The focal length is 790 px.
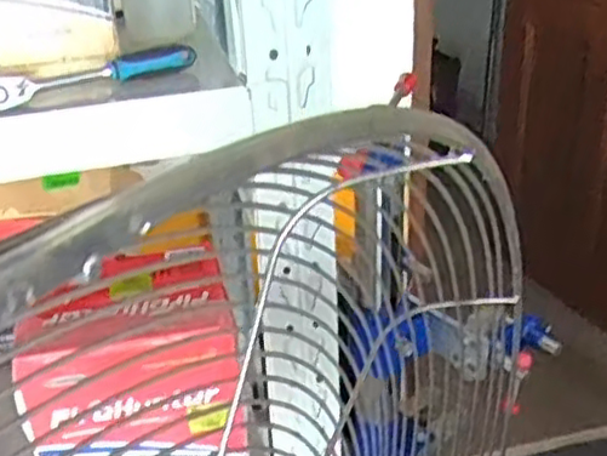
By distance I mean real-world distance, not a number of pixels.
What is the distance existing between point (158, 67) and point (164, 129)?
132 millimetres

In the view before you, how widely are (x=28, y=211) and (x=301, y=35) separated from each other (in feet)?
1.652

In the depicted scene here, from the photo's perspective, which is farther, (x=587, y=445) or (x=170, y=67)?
(x=587, y=445)

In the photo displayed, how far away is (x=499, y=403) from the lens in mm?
1141

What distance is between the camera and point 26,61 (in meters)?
0.720

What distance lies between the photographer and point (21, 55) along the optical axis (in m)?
0.715

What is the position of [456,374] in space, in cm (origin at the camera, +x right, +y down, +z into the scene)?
(22.2, 21.3, 115.1)

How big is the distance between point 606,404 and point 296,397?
1.392 meters

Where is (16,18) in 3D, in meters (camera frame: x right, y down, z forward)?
(-0.258, -0.188, 0.700)

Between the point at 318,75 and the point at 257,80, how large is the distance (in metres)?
0.054

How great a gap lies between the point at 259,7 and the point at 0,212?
53.2 cm

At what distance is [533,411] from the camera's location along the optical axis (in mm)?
1973

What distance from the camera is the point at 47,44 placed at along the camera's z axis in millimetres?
720

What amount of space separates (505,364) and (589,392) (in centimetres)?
102.8

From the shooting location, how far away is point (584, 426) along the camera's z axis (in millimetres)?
1960

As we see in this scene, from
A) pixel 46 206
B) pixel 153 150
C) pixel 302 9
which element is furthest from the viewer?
pixel 46 206

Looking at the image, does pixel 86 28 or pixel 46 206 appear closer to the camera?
pixel 86 28

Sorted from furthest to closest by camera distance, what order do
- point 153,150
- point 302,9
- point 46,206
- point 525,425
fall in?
point 525,425 > point 46,206 > point 153,150 > point 302,9

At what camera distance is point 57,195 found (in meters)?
0.984

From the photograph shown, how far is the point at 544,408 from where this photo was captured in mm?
1972

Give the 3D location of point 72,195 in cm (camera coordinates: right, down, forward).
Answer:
(-29.4, -4.1, 98.9)

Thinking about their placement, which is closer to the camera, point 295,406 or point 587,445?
point 295,406

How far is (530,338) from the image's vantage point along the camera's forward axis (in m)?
1.204
